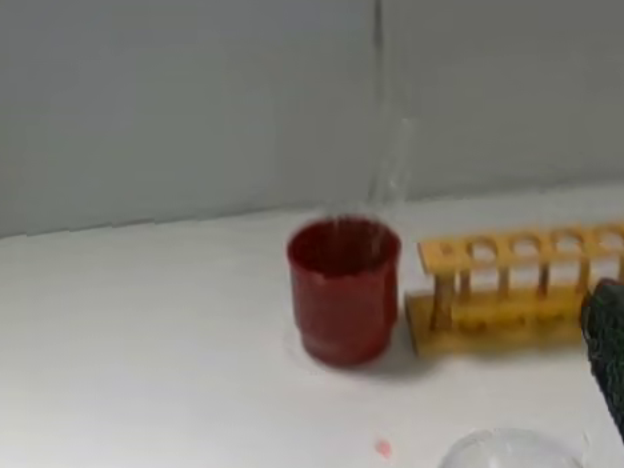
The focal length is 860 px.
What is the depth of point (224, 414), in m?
0.625
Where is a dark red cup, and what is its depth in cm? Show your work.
Position in the image: (342, 250)
Endpoints: (344, 216), (344, 366)
Apparent size = 366 - 216 = 150 px
Real size ~ 11.1 cm
Depth = focal length * real size / apparent size = 860 * 11.1 / 150 = 63.6 cm
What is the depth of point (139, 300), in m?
0.740
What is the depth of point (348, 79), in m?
0.739
